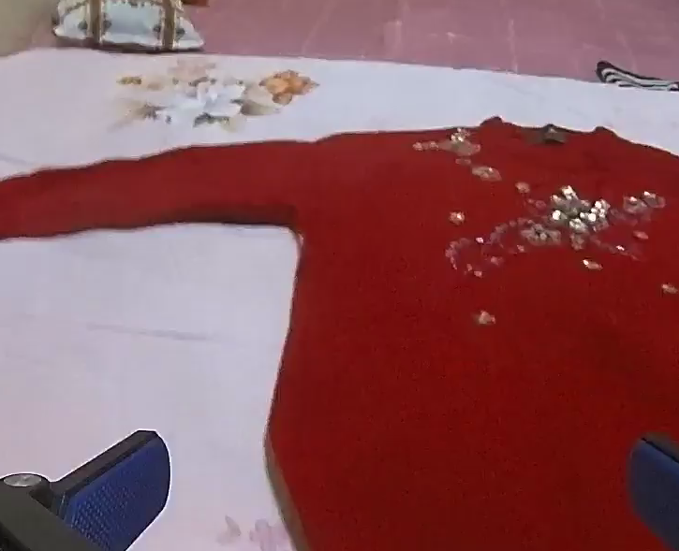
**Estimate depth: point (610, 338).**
482 mm

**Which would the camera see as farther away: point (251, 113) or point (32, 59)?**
point (32, 59)

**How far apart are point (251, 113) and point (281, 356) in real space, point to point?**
401 mm

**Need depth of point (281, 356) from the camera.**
470 mm

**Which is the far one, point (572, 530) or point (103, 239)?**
point (103, 239)

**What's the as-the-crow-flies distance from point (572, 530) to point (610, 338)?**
169 mm

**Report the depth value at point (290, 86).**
838 mm

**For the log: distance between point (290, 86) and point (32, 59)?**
409 mm

